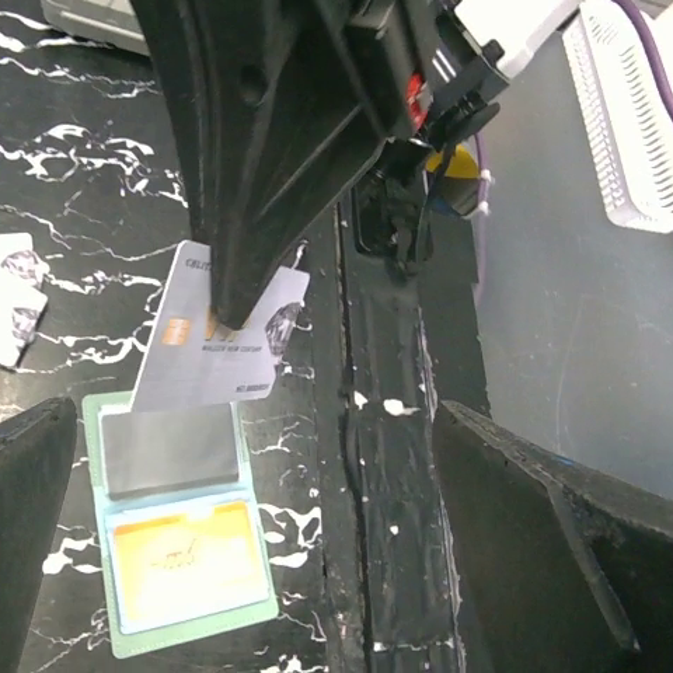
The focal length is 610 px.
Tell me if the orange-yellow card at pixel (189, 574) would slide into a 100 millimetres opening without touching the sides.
Yes.
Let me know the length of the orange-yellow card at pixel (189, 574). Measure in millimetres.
91 millimetres.
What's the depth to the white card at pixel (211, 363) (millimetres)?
211 millimetres.
